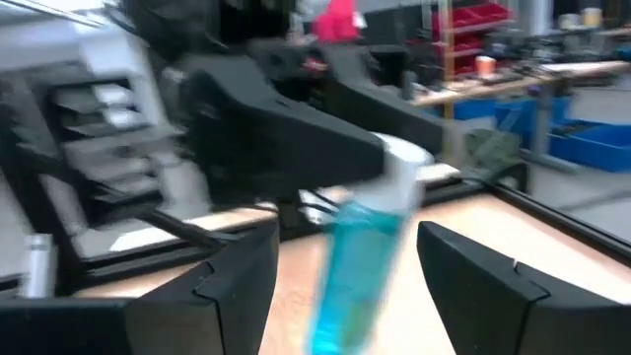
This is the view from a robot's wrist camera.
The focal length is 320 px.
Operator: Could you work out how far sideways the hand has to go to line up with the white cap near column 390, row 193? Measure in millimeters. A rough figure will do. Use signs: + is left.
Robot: -13
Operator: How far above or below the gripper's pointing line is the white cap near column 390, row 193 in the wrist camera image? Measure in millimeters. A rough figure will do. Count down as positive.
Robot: -16
